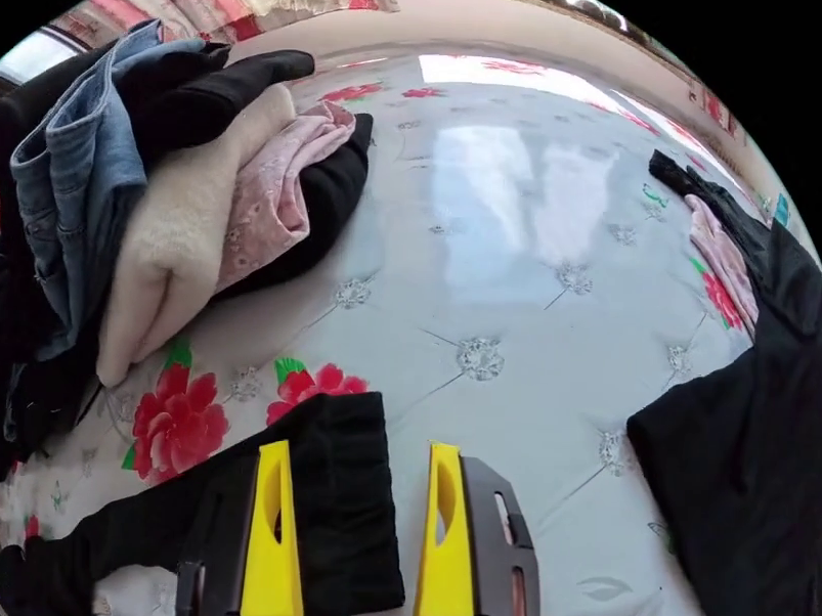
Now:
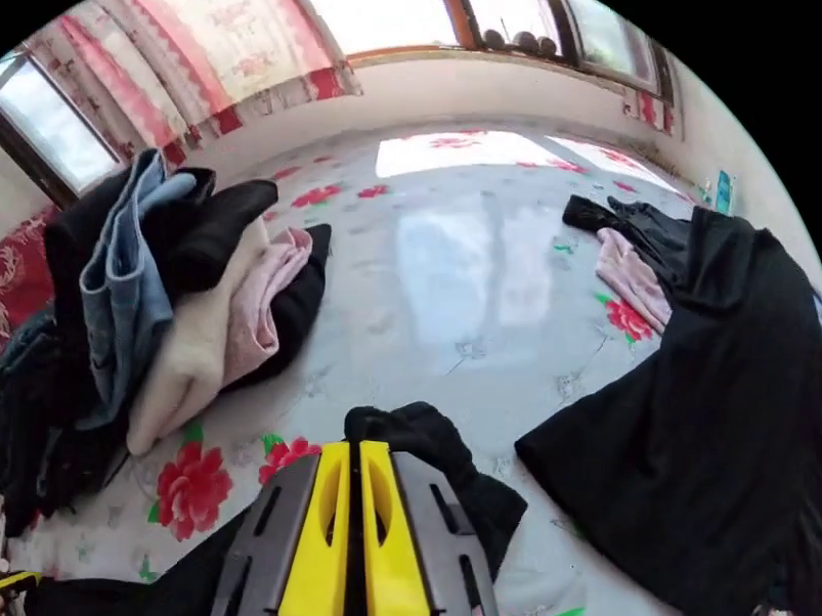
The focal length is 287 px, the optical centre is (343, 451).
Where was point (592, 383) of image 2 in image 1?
[699, 362]
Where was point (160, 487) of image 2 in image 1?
[137, 425]
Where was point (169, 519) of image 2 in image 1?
[147, 468]
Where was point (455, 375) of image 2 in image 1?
[557, 307]
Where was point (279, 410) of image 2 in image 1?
[302, 325]
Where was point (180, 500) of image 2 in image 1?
[161, 444]
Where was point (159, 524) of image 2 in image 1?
[136, 473]
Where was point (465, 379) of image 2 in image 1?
[565, 316]
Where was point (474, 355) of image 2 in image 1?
[578, 289]
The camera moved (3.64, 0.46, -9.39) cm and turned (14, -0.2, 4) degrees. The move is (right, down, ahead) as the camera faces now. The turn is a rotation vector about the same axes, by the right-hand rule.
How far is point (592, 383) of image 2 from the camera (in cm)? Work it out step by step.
Match in image 1: (699, 362)
Lens distortion: too large to triangulate
Estimated depth ~ 23.1 cm
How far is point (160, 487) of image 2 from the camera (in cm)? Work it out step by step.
Match in image 1: (137, 425)
Lens distortion: too large to triangulate
Estimated depth ~ 37.4 cm
